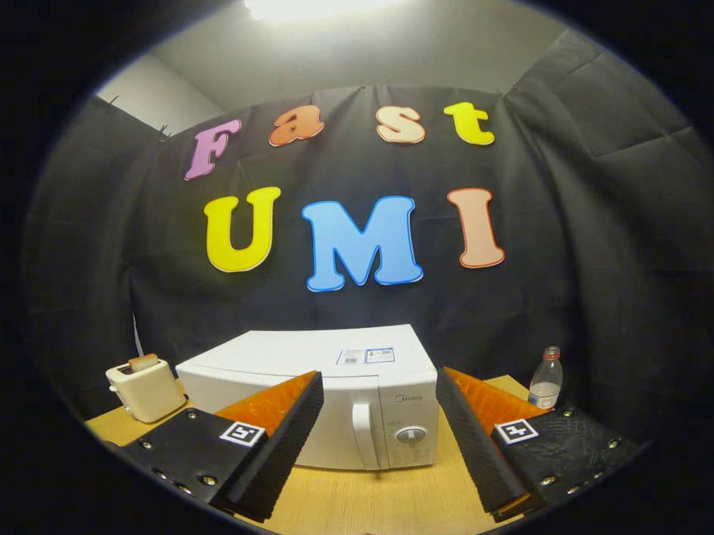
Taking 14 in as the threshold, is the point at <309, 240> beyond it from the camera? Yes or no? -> yes
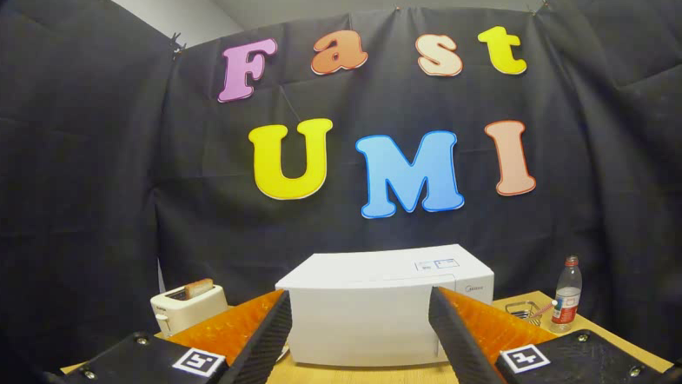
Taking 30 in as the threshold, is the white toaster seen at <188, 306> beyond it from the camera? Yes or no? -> no
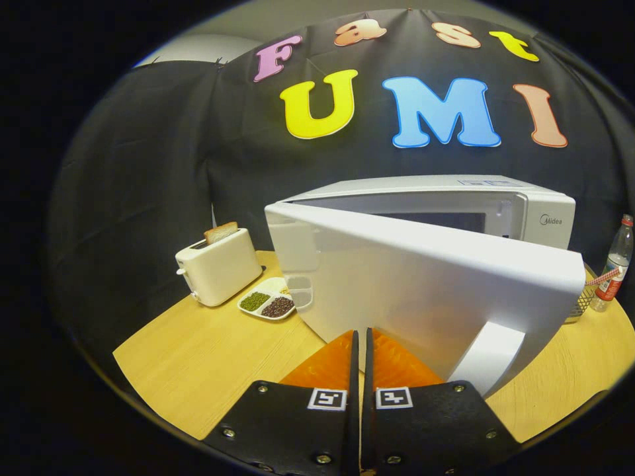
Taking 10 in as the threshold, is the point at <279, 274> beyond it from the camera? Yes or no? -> yes
